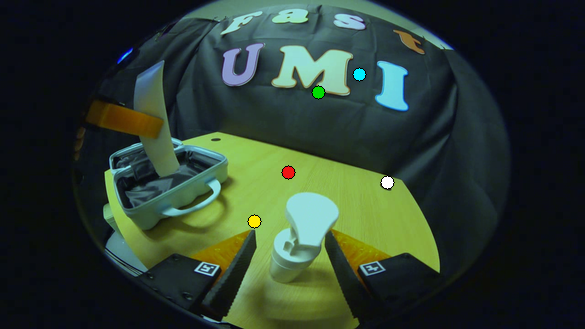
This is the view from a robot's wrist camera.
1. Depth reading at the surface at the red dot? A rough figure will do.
approx. 54 cm
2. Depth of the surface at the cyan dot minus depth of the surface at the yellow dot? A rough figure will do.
approx. 22 cm
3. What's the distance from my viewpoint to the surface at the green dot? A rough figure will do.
approx. 61 cm
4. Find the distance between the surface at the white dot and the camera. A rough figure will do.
approx. 58 cm
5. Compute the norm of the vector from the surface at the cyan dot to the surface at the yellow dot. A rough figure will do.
approx. 81 cm
